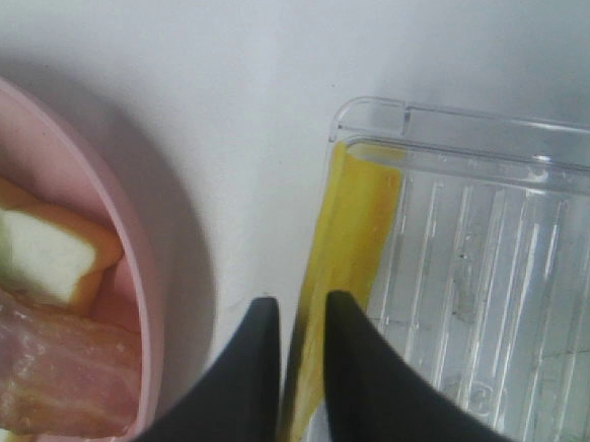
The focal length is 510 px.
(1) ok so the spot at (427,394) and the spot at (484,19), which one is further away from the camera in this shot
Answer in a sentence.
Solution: The spot at (484,19) is further.
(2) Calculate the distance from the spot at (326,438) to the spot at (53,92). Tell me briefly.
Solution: Just about 0.171 metres.
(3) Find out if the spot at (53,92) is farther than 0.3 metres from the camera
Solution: nope
